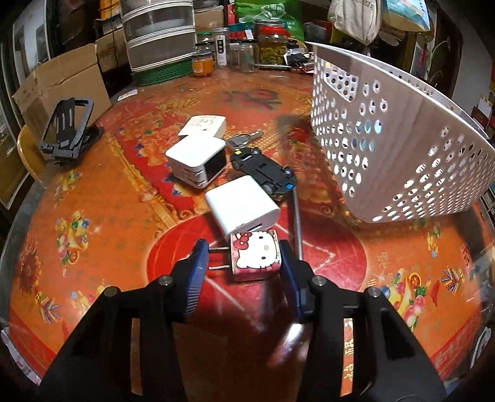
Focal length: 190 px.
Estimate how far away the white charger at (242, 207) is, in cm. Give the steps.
True size: about 4.3 cm
Edge pixels: (216, 220), (267, 195)
Apparent size = sqrt((267 - 216)^2 + (220 - 195)^2) = 57 px
Distance = focal length * true size / apparent size = 190 * 4.3 / 57 = 14.3 cm
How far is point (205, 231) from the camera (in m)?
0.160
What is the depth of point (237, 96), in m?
0.355
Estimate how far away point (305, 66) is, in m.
0.464
